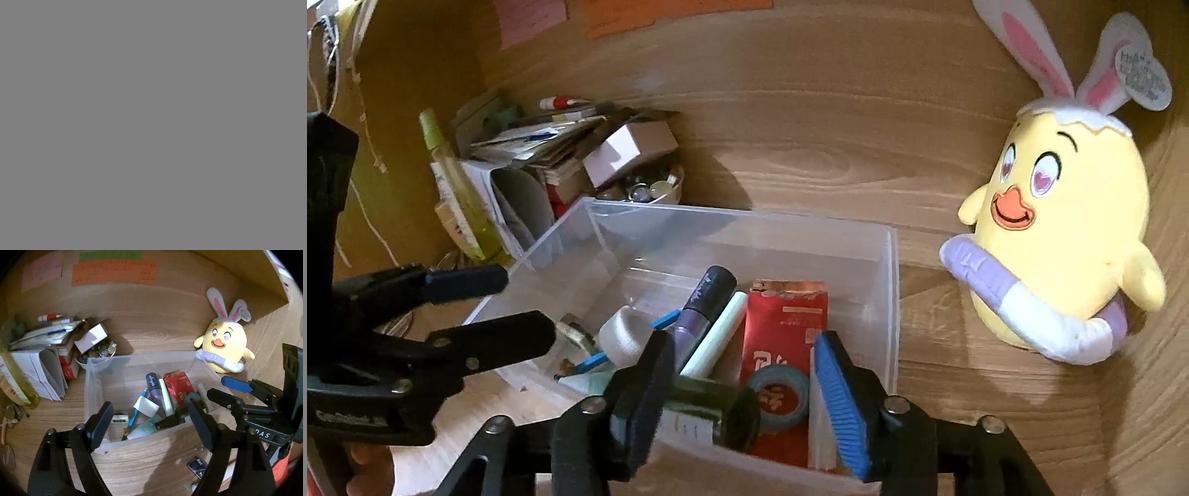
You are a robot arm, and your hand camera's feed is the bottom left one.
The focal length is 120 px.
1. Which is at a greater distance from the camera, the purple tube located at (154, 390) or the yellow plush chick located at (225, 346)?
the yellow plush chick
2. Give an estimate of the distance between the purple tube located at (154, 390) and the yellow plush chick located at (225, 346).
0.237 meters
3. Measure the white tape roll located at (146, 407) for me, longest side.
0.039 meters
